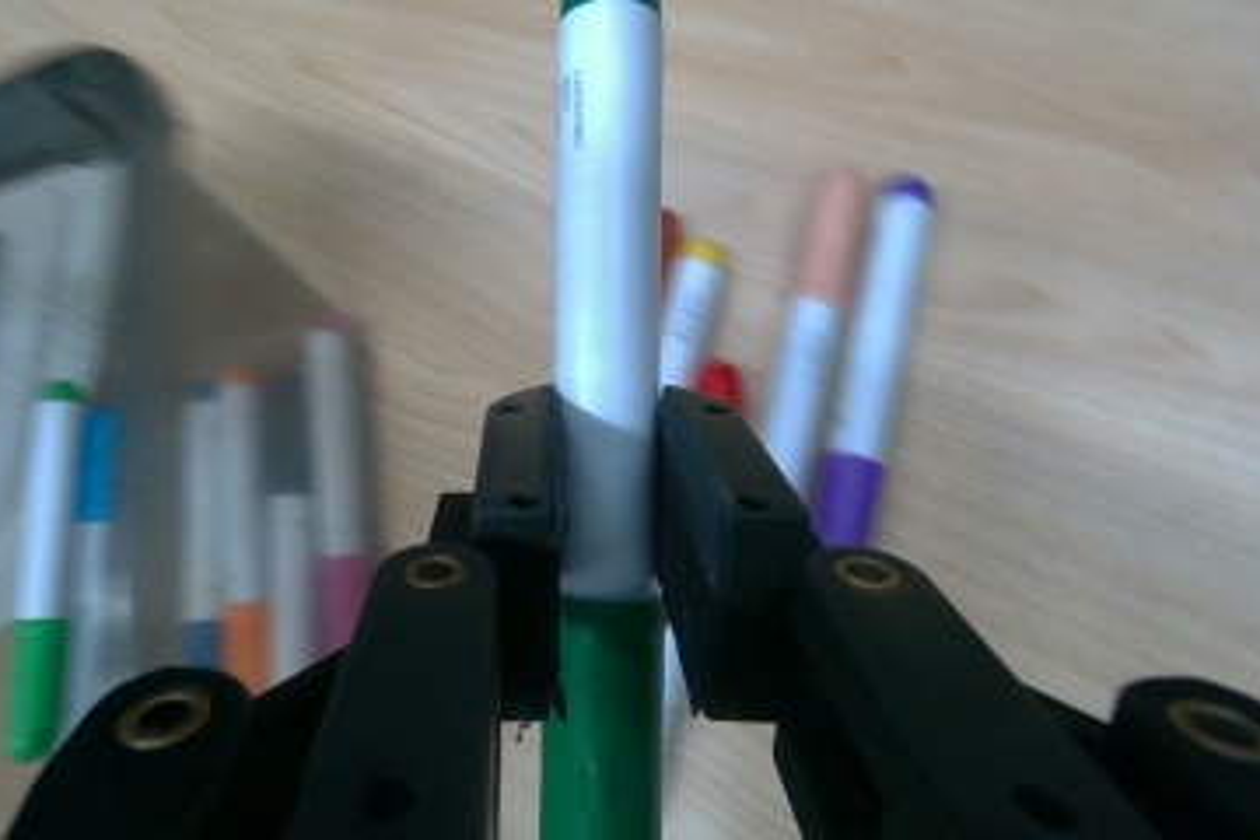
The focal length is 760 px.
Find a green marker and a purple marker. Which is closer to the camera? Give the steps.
Green marker: at (40, 621), depth ≈ 26.7 cm
Purple marker: at (855, 463), depth ≈ 21.2 cm
Comparison: 21.2 < 26.7
Closer to the camera: purple marker
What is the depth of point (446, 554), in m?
0.076
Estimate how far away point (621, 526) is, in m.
0.099
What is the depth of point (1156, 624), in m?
0.193
